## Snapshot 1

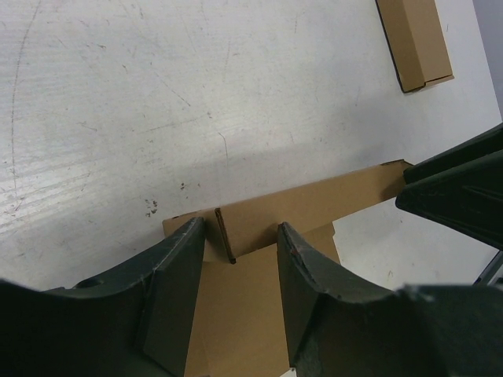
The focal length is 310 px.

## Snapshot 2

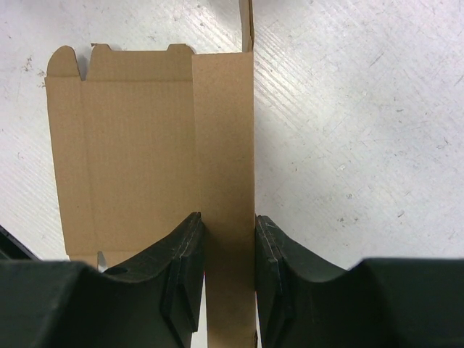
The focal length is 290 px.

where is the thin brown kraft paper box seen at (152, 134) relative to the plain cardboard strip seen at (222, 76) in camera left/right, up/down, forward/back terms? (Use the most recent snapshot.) left: 5.0 centimetres, down: 1.1 centimetres and forward: 8.5 centimetres
